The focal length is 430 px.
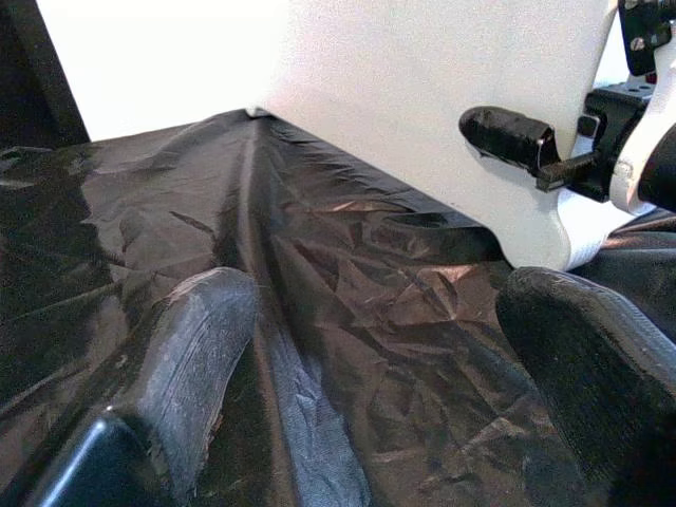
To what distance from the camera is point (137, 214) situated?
363 mm

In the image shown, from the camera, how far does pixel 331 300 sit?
0.934 ft

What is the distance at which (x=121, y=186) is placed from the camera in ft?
1.371

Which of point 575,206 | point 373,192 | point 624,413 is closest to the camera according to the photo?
point 624,413

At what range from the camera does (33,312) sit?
10.73 inches

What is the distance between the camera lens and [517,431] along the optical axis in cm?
21.1

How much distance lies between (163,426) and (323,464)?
15.6 centimetres

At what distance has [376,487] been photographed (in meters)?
0.191

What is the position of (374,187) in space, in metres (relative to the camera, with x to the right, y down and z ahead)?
(0.029, -0.060, 0.390)

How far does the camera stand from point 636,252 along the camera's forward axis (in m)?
0.304

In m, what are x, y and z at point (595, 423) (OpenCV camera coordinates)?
(0.042, 0.028, 0.071)

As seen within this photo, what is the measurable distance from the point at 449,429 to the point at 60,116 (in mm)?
583

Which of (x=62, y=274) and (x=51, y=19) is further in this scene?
(x=51, y=19)

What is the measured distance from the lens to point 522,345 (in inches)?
3.70

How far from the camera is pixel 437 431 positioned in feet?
0.699

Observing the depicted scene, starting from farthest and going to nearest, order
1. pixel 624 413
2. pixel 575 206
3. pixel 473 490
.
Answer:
pixel 575 206 → pixel 473 490 → pixel 624 413

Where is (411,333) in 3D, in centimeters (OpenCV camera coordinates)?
(4.2, 4.9, 26.4)

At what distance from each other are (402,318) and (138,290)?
0.572 ft

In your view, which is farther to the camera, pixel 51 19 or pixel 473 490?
pixel 51 19

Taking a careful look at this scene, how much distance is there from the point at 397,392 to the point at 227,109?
0.479 m

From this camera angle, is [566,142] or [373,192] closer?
[566,142]

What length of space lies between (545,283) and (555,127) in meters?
0.188

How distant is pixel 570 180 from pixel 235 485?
8.70 inches
